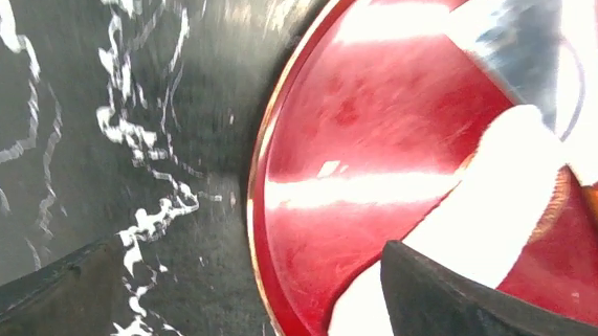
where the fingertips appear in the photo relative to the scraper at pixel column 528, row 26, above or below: below
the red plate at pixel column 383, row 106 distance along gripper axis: 0.11 m
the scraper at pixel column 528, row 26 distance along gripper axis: 0.13 m
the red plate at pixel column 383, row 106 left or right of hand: right
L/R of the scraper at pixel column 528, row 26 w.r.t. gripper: right
